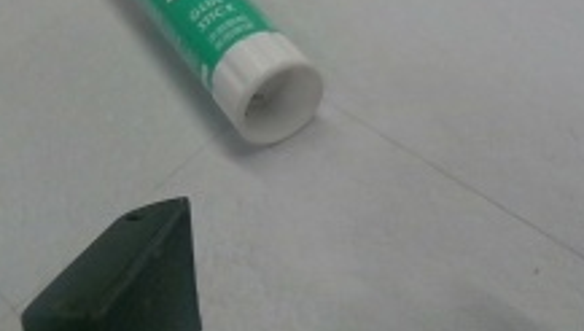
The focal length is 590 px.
Prompt: In this picture, how far from the camera is the glue stick at column 211, row 12? Reply in plain English.
Response: The range from the camera to the glue stick at column 211, row 12 is 0.156 m.

Prompt: Give me the range from the camera to point column 267, row 47. Reply in plain English.
Response: Relative to the camera, point column 267, row 47 sits at a depth of 0.146 m.

Prompt: For this image, determine the depth of point column 472, row 82. Reply in plain English.
Response: The depth of point column 472, row 82 is 0.164 m.

Prompt: How far away from the viewer does point column 82, row 200 sit? Reply in plain English.
Response: From the lens, point column 82, row 200 is about 0.159 m away.

